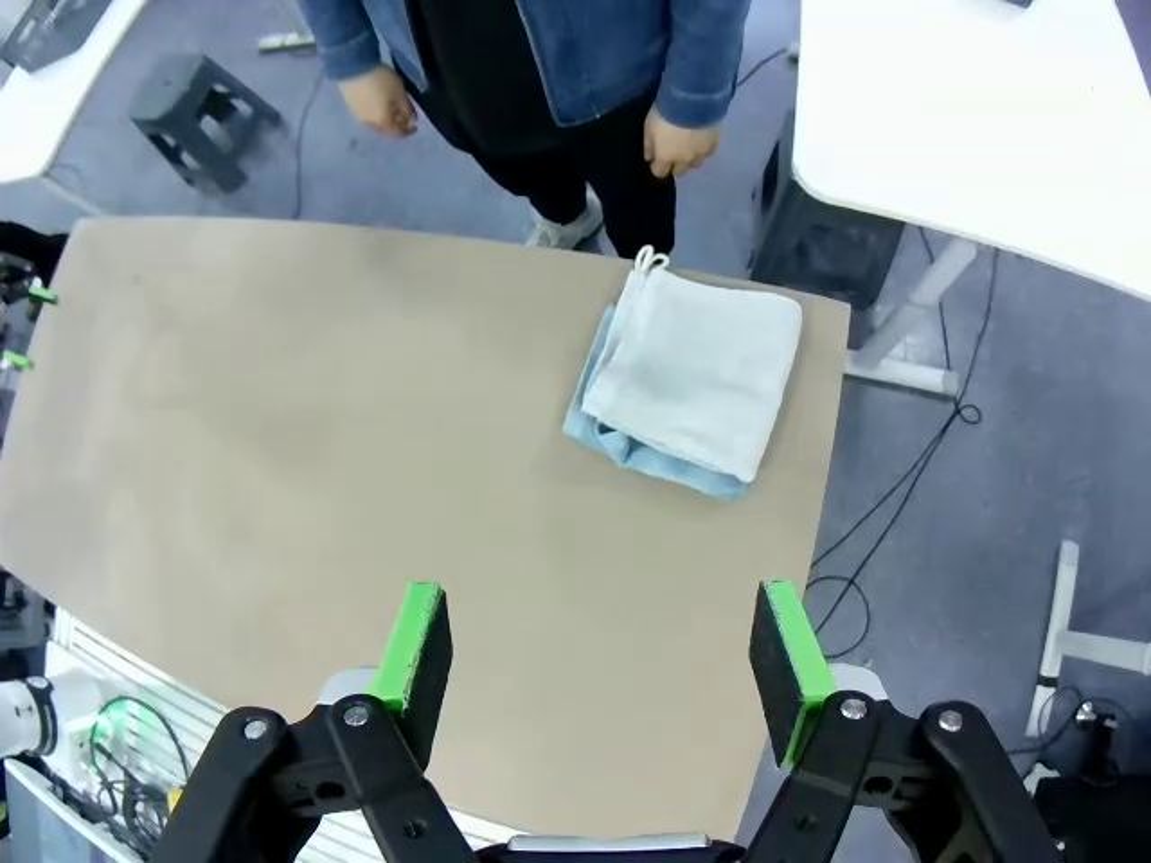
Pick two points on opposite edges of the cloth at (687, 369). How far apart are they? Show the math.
True span ≈ 19.7 cm
Edges: (651, 475), (716, 289)
Apparent span = √((716 − 651)² + (475 − 289)²) = 197 px
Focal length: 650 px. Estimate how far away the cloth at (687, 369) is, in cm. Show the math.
Distance from the camera = focal length × true span ÷ apparent span = 650 × 19.7 ÷ 197 = 65.0 cm
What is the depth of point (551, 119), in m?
0.737
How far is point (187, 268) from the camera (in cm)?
76.6
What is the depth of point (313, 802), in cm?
10.1
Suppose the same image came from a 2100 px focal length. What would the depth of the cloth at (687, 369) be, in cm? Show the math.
Distance from the camera = focal length × true span ÷ apparent span = 2100 × 19.7 ÷ 197 = 210.0 cm
